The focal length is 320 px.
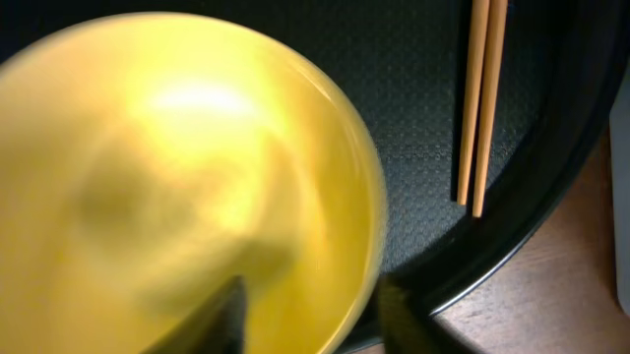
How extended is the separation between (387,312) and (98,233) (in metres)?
0.121

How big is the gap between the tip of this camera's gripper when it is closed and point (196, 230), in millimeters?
70

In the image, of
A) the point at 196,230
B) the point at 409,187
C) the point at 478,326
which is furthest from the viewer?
the point at 478,326

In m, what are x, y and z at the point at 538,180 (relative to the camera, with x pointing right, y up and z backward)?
(0.117, -0.001, -0.166)

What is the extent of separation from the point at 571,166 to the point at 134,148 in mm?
208

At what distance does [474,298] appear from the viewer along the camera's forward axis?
18.0 cm

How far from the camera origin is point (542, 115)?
17.4 centimetres

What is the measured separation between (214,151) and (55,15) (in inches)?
3.08

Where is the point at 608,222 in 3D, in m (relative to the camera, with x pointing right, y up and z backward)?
(0.181, -0.028, -0.196)

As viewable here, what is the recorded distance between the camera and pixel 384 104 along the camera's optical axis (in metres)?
0.155

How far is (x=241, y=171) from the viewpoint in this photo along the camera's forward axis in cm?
14.3

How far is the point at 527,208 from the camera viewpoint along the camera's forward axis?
163mm

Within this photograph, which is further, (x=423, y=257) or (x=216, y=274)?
(x=423, y=257)

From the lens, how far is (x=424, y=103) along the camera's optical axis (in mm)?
160

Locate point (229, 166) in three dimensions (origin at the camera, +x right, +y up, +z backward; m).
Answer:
(-0.038, 0.005, -0.141)

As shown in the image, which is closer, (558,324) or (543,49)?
(543,49)

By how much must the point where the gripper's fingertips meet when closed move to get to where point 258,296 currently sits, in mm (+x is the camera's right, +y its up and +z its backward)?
(-25, -20, -50)

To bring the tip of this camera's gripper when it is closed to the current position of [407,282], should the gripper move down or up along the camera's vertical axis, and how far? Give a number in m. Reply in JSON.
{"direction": "down", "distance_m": 0.020}

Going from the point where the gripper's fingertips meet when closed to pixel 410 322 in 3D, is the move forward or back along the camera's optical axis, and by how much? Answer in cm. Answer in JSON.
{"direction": "back", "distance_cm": 3.0}

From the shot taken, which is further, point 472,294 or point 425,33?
point 472,294

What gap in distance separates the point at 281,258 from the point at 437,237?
0.083 meters

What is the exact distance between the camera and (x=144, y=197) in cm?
13.5

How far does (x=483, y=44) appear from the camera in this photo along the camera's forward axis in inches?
6.28

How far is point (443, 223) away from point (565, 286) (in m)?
0.100

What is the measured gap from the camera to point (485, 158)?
0.165m

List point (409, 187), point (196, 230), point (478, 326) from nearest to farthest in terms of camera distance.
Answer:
point (196, 230) → point (409, 187) → point (478, 326)
